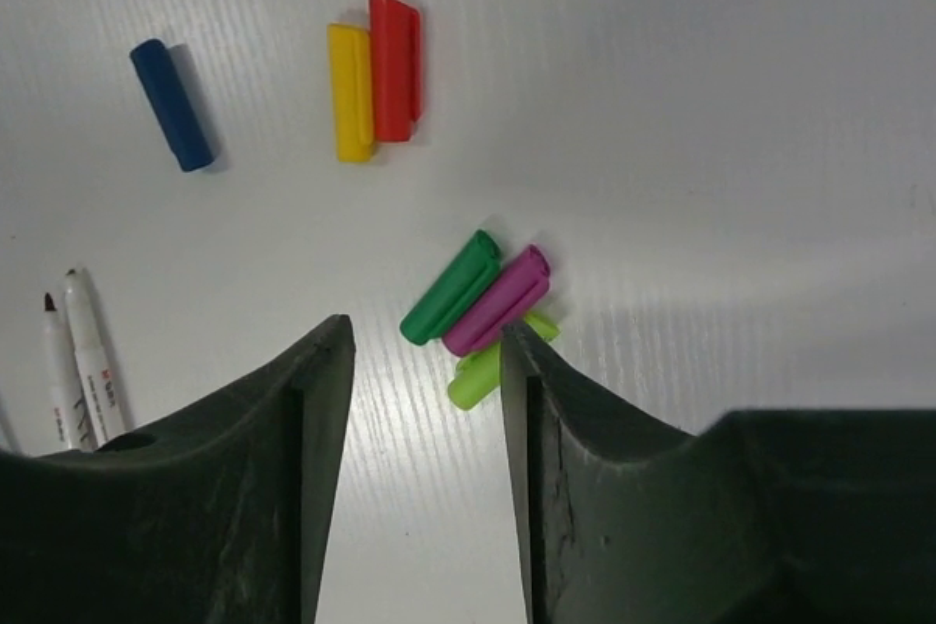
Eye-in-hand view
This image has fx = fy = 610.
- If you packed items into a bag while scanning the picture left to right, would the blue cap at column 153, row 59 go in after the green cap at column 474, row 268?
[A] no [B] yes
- [A]
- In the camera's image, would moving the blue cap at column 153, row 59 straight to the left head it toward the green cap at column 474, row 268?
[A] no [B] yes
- [A]
